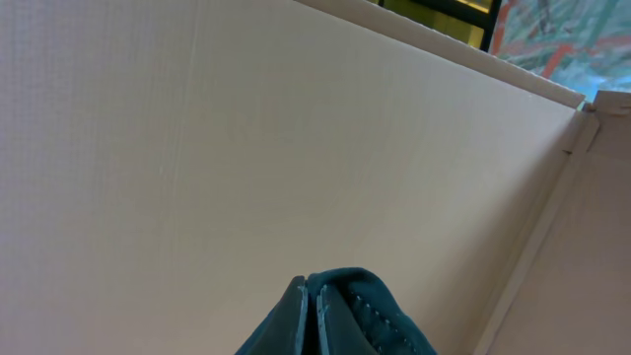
> Where along the depth axis is the surface at (180, 261), counting from the camera?
Roughly 45.2 centimetres.
> Where along the depth axis is the surface at (238, 201), counting from the camera?
Roughly 45.4 centimetres.
> Where along the depth axis is the surface at (262, 168), counting from the camera?
Roughly 45.0 centimetres.
> Where along the depth axis is the surface at (193, 19), counting from the camera?
Roughly 34.6 centimetres.
